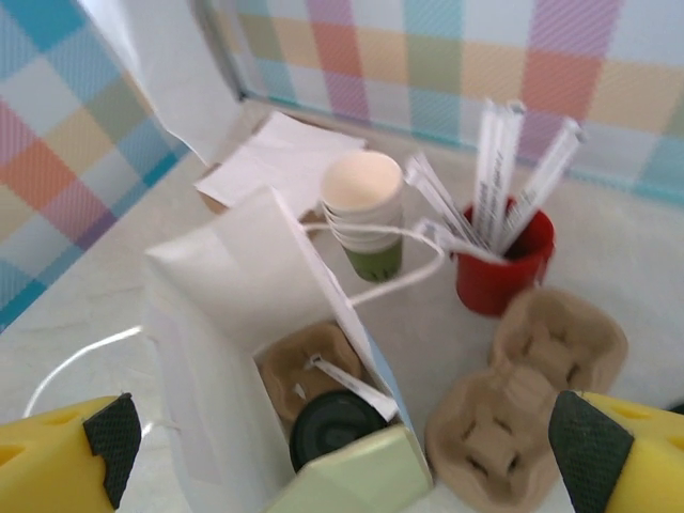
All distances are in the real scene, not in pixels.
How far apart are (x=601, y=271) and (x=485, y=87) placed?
0.978ft

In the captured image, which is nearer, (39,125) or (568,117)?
(568,117)

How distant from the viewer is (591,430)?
3.11 inches

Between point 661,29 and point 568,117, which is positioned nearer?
point 661,29

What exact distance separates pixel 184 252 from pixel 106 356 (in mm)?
366

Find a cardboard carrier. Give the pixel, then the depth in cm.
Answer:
(305, 369), 51.5 cm

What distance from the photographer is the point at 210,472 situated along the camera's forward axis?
0.25 meters

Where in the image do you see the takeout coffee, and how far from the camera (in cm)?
(333,425), 35.3 cm

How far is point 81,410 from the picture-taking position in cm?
8.2

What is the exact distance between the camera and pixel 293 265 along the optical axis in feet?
1.33

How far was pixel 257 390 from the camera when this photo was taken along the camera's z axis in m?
0.44

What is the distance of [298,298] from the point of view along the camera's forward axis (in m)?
0.45

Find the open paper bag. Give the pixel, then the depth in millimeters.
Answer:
[214,321], 410 millimeters

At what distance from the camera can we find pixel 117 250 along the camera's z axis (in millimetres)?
712

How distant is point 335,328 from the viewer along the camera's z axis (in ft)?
1.64

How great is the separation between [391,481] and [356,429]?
6.5 centimetres

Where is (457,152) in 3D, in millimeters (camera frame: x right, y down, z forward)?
(197, -172, 682)

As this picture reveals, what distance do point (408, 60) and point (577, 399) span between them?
2.128ft

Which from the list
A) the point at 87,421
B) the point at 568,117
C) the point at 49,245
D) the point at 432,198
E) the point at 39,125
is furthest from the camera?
the point at 49,245

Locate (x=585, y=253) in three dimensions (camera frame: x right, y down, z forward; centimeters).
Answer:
(31.6, -0.5, 53.2)
